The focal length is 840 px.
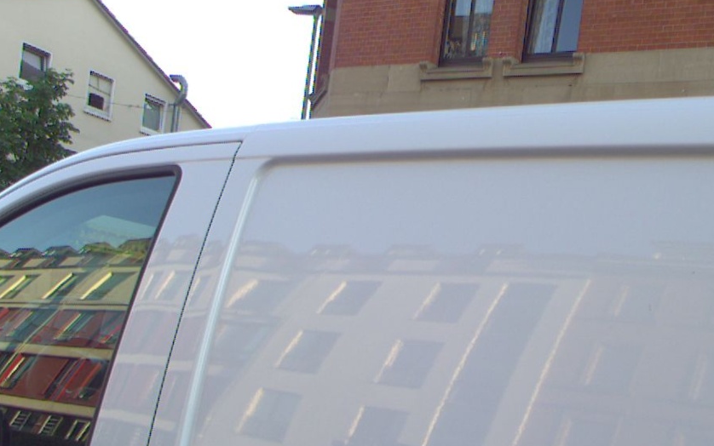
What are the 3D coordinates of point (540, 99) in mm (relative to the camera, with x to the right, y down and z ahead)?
(266, -170, 1238)

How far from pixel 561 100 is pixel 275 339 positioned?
63 centimetres

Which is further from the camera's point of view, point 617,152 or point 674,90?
point 617,152

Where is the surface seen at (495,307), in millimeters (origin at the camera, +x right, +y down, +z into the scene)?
(197, 115, 1178)

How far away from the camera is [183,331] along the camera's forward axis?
63.1 inches

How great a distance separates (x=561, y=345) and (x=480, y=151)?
0.34 m

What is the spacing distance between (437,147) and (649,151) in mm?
423

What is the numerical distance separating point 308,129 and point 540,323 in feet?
1.78

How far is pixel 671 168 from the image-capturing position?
3.78 ft

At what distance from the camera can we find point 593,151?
1191 millimetres

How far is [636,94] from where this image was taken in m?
1.15

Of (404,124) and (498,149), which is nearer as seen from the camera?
(498,149)

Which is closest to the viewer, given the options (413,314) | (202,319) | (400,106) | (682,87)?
(682,87)

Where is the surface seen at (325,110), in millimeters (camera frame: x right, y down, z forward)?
(-49, -175, 1424)

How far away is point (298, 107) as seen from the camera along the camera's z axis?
139 cm

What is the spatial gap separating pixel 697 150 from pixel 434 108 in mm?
407

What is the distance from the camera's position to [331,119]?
4.85 ft

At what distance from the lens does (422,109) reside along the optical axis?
136 centimetres

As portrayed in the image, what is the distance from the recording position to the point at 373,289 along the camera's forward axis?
1301 millimetres

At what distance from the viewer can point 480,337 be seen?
117cm

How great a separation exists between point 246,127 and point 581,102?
0.55 m

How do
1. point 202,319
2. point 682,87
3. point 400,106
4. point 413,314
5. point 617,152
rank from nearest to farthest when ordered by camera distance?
point 682,87
point 617,152
point 413,314
point 400,106
point 202,319
